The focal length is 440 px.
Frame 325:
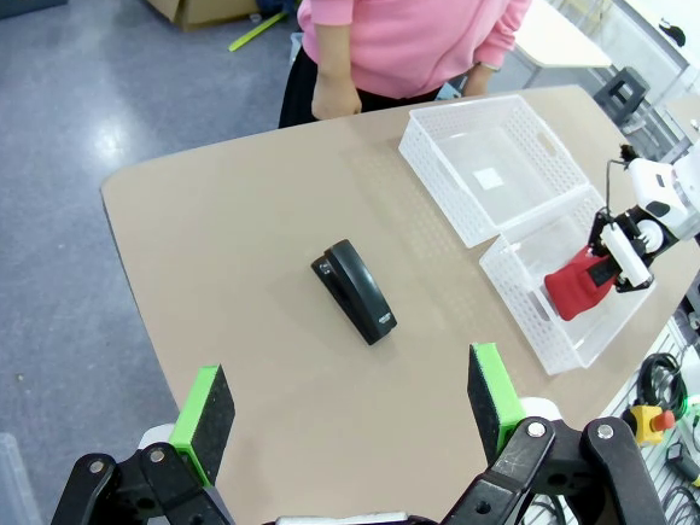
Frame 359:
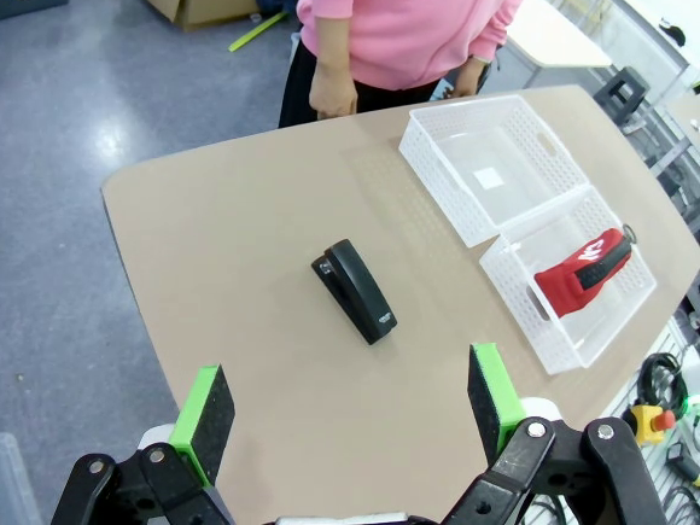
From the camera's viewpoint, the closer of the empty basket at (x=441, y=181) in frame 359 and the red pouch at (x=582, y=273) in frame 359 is the red pouch.
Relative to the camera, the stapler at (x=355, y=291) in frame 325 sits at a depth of 0.465 m.
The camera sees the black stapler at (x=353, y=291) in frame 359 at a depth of 0.468 m.
